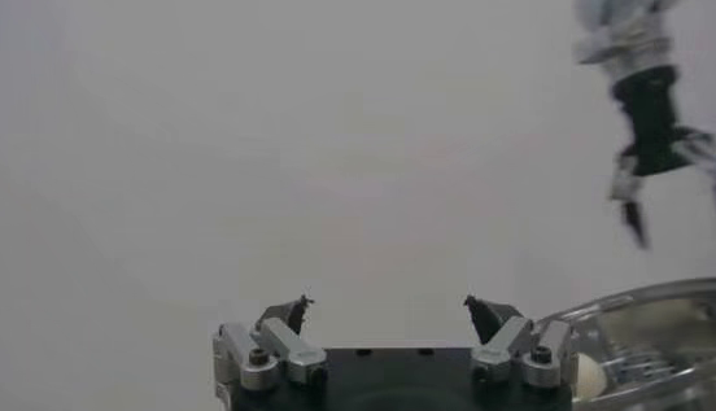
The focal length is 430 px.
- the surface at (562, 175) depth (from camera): 30.5 inches
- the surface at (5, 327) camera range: 23.1 inches
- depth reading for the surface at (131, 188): 25.1 inches
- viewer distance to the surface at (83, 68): 25.6 inches
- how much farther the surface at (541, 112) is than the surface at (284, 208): 4.5 inches
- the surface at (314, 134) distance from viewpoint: 27.5 inches
